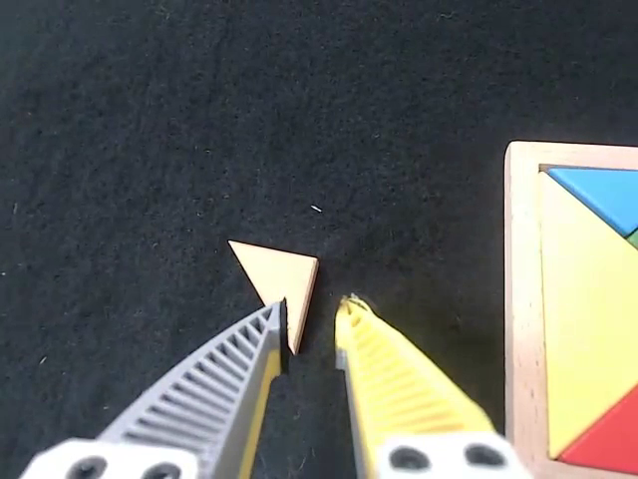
- estimated depth of the tray near (517, 298) (mm): 152
- the small pale triangle near (279, 279) vs the spot at pixel (277, 117) closest: small pale triangle near (279, 279)
- distance from the small pale triangle near (279, 279) to the spot at pixel (553, 58) (mm): 143
